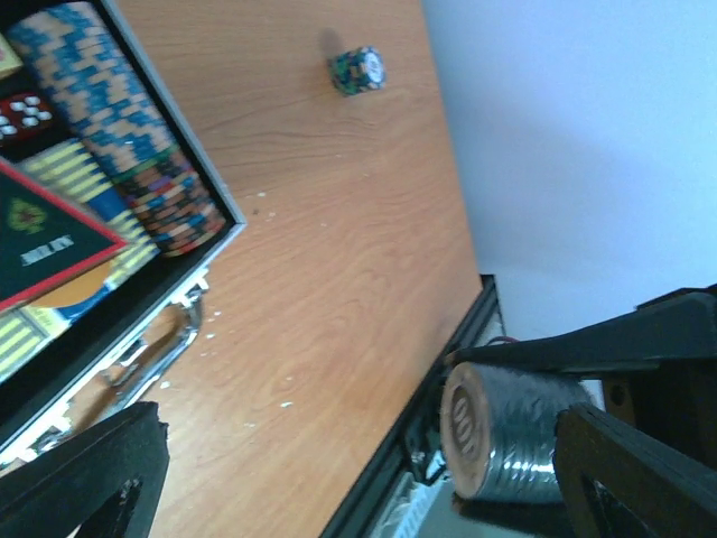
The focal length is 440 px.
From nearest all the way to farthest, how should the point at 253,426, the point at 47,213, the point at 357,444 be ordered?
the point at 47,213
the point at 253,426
the point at 357,444

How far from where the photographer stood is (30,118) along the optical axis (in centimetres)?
19.0

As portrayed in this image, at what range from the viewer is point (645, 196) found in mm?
626

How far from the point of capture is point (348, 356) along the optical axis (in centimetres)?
40.8

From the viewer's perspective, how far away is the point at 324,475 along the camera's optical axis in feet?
1.199

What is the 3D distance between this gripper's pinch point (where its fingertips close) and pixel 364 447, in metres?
0.349

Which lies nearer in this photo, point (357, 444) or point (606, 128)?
point (357, 444)

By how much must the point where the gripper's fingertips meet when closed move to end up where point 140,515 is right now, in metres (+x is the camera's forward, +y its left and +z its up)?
(-0.011, 0.043, -0.012)

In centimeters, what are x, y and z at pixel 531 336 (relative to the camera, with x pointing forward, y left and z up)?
(80.0, -32.4, -12.2)

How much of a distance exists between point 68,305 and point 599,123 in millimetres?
679

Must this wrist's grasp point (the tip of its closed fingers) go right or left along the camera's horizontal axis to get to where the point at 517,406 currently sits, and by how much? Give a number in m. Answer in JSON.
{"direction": "right", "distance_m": 0.045}

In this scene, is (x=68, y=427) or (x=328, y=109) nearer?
(x=68, y=427)

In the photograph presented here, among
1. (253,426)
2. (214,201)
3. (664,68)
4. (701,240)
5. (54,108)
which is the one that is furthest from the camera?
(701,240)

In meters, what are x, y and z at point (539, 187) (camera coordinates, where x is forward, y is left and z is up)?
(0.693, -0.293, 0.131)

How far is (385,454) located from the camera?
1.463 feet

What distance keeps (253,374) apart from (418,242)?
11.89 inches

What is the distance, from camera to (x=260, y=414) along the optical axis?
1.028ft

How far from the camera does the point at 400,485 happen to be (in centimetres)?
46.6

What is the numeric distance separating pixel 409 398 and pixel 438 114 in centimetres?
40.2

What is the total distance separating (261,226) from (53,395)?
0.181 m

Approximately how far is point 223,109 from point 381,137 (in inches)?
8.82

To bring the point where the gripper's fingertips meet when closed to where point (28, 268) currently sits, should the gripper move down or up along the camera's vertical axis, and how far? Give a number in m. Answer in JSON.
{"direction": "up", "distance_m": 0.036}

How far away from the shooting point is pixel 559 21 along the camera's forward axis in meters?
0.599

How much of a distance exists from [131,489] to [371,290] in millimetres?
373

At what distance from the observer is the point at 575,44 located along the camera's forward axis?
0.600 meters

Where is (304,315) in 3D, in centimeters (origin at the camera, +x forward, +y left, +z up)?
(36.1, 4.2, -3.7)

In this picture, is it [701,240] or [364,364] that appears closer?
[364,364]
